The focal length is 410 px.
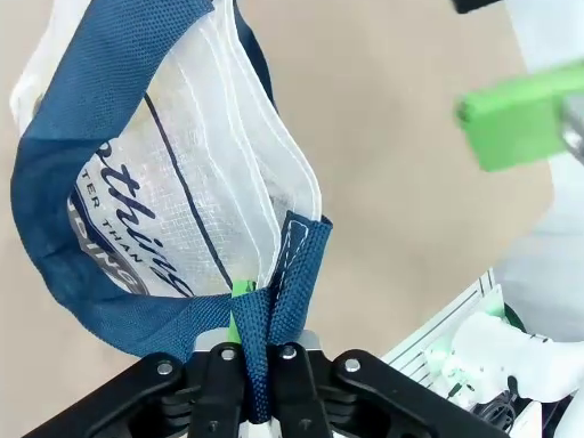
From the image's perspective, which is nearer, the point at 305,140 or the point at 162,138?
the point at 162,138

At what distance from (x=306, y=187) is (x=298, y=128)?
1.025 feet

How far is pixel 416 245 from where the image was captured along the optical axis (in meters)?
0.508

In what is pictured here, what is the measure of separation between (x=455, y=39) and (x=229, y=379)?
22.30 inches

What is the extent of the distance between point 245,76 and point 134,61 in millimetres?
33

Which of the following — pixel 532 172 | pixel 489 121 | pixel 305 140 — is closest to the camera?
pixel 489 121

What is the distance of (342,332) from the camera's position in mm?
470

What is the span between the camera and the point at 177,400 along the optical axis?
9.9 cm

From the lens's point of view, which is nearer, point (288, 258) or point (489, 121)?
point (489, 121)

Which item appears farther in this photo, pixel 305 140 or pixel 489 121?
pixel 305 140

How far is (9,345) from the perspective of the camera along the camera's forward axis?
1.023 feet

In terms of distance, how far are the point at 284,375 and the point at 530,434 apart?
119.1 cm

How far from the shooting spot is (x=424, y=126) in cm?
49.8

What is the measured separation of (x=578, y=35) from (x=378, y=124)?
1.623 feet

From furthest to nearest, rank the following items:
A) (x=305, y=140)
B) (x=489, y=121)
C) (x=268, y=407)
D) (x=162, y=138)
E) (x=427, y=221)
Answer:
(x=427, y=221), (x=305, y=140), (x=162, y=138), (x=268, y=407), (x=489, y=121)

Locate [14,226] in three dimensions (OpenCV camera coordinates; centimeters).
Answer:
(-24.6, 0.8, 30.9)

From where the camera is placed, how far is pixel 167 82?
114mm

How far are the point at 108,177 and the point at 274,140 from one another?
0.069 meters

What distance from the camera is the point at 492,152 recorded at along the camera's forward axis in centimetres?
8.3

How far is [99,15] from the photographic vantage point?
0.099m

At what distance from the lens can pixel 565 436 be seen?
47.1 centimetres

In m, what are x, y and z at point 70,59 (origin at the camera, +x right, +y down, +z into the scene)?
(-0.068, -0.049, 0.108)

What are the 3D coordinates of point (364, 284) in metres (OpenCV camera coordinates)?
(0.085, 0.077, 0.477)
